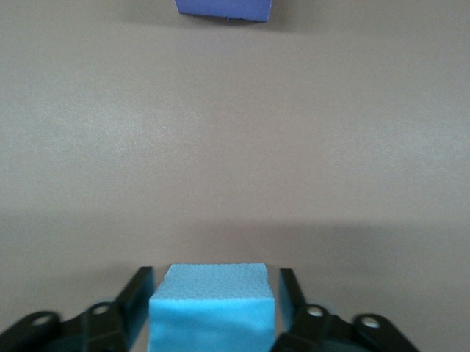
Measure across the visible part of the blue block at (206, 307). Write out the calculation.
True span ≈ 5.5 cm
Edges: (149, 307), (274, 307)
Apparent span = 274 - 149 = 125 px
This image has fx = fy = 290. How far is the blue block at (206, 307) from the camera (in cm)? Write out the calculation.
Distance = focal length · true span / apparent span = 290 · 5.5 / 125 = 12.8 cm
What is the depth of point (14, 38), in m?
0.184
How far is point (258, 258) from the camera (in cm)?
18.4
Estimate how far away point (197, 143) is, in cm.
18.5
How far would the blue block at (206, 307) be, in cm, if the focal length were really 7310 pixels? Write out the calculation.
Distance = focal length · true span / apparent span = 7310 · 5.5 / 125 = 321.6 cm
